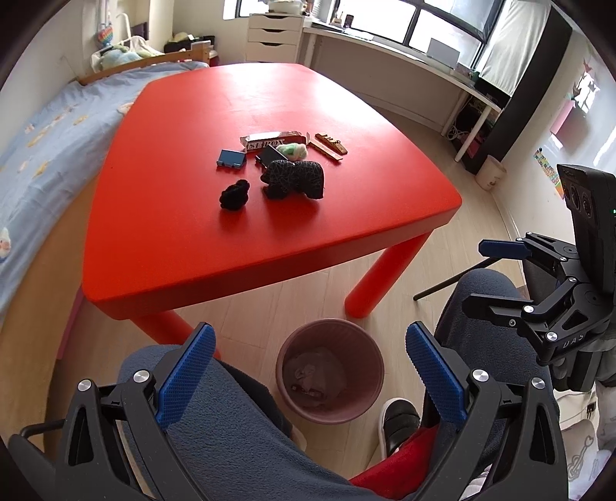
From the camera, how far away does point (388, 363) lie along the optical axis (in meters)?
0.636

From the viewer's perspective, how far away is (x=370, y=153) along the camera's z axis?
1.061 feet

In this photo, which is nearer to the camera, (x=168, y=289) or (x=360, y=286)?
(x=168, y=289)

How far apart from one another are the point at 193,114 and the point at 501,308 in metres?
0.482

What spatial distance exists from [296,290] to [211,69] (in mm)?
747

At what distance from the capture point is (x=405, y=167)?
32.3 cm

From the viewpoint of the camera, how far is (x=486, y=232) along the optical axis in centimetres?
110.0

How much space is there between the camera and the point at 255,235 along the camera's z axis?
0.208 metres

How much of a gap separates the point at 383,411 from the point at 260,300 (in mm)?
468

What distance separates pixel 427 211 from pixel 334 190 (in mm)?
126

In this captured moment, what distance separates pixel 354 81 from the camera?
1.582 meters

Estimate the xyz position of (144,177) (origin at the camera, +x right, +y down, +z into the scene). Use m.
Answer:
(-0.204, -0.101, 0.224)

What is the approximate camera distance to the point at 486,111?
105.2cm

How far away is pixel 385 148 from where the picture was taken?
344mm

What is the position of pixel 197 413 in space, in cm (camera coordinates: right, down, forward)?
(-7.4, 9.9, 11.8)

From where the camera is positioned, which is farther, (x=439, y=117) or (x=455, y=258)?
(x=439, y=117)

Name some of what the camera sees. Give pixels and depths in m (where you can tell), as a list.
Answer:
- black crumpled wad (233, 195): 0.207 m
- bed (50, 127)
- pale green wad (294, 150): 0.264 m
- pink bin (330, 372): 0.575 m
- blue card (230, 158): 0.249 m
- black patterned pouch (294, 179): 0.220 m

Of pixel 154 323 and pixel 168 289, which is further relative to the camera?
pixel 154 323
